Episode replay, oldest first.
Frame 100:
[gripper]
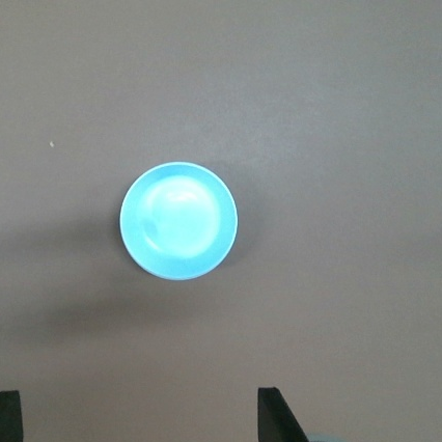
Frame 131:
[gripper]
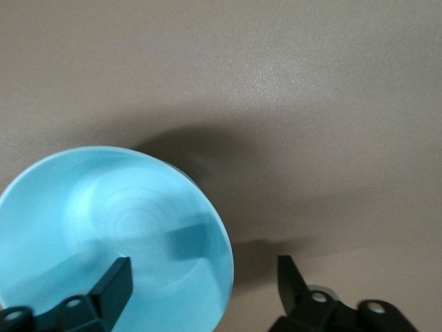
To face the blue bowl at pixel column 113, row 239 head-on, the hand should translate 6.0 centimeters to the left and 1.2 centimeters up.
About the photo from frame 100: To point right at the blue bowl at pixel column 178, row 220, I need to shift 2.8 centimeters to the right and 6.0 centimeters up.
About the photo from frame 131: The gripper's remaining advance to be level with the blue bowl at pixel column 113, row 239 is 1.1 centimeters.
